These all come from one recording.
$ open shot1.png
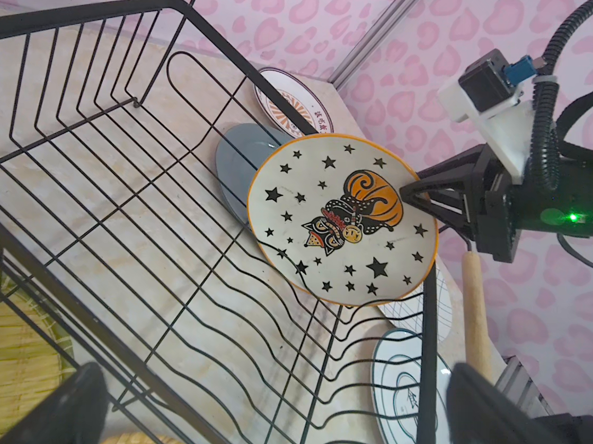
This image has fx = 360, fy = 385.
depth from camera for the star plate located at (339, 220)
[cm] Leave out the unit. 40.0
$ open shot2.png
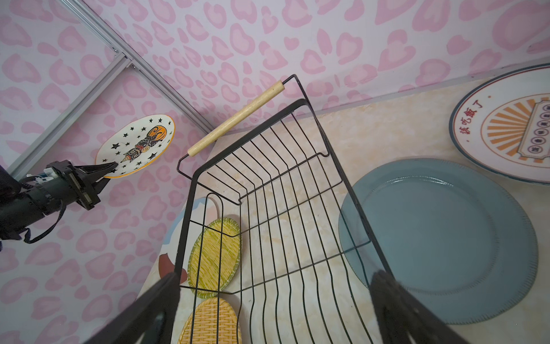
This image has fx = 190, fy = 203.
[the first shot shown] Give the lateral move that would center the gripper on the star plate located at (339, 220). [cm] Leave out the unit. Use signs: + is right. 8.0
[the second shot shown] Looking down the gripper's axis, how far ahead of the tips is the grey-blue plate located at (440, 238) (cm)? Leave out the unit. 14.3
